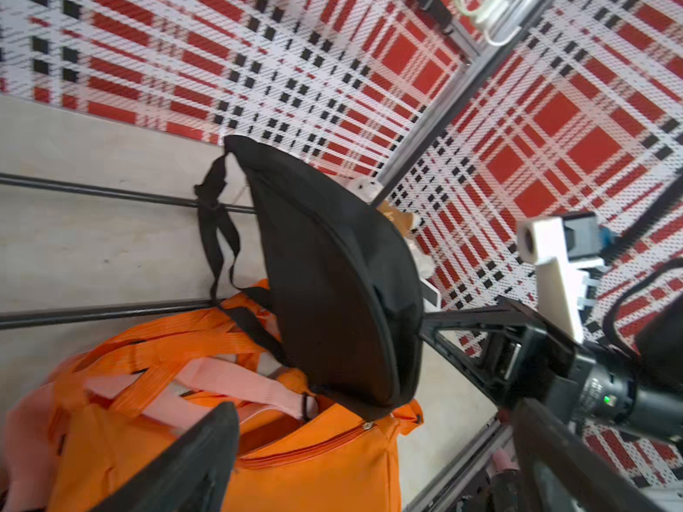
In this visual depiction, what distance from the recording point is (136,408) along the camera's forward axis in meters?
0.316

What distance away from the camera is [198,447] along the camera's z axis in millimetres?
82

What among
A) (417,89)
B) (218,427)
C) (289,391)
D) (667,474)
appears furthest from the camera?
(417,89)

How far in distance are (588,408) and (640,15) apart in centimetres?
73.5

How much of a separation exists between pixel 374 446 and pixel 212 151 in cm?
59.9

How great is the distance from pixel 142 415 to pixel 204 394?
61 millimetres

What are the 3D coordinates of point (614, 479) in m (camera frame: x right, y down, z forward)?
(0.057, 0.044, 0.056)

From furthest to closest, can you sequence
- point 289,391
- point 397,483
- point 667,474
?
point 667,474, point 289,391, point 397,483

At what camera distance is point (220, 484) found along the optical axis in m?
0.092

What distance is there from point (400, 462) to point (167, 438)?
0.353 m

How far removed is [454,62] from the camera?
729 millimetres

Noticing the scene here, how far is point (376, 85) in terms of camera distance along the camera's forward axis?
0.717 metres

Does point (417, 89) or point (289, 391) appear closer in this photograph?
point (289, 391)

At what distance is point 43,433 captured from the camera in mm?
272

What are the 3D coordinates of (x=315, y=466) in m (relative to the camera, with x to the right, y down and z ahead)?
(-0.026, 0.213, 0.328)

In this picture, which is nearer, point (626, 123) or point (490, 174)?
point (626, 123)

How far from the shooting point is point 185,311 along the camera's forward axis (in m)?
0.434

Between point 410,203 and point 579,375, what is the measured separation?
2.533 feet

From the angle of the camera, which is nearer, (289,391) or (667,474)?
(289,391)

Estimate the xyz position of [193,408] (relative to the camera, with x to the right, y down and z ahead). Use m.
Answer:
(-0.163, 0.160, 0.356)

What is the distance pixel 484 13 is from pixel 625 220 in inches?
18.79

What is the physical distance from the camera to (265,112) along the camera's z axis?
0.693 m

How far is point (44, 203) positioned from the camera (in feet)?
1.388
